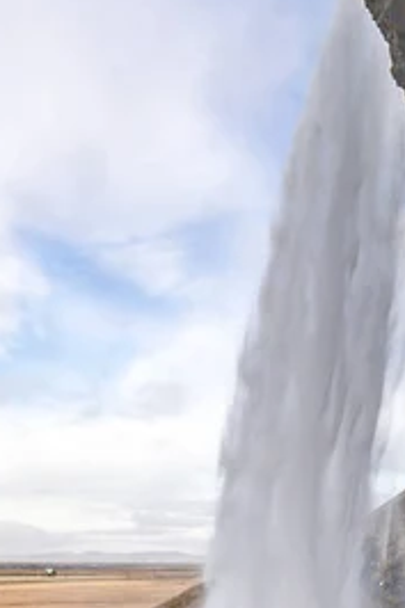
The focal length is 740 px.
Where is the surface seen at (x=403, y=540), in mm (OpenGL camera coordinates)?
(13875, -16273, -48190)

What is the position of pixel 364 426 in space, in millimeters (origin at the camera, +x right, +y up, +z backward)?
(7191, -5467, -31905)

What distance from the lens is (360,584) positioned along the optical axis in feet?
96.9

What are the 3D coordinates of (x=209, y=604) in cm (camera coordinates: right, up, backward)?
(29, -1366, -3159)

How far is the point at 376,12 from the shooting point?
28168 millimetres

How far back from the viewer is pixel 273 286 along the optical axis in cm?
3510

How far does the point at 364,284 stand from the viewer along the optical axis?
34040 millimetres

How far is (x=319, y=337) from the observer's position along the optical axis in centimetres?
3302

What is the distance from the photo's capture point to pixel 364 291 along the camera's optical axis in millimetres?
33949

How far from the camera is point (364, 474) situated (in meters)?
30.8

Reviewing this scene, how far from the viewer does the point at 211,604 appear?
31236 mm

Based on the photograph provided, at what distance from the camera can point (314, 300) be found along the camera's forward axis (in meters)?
33.7
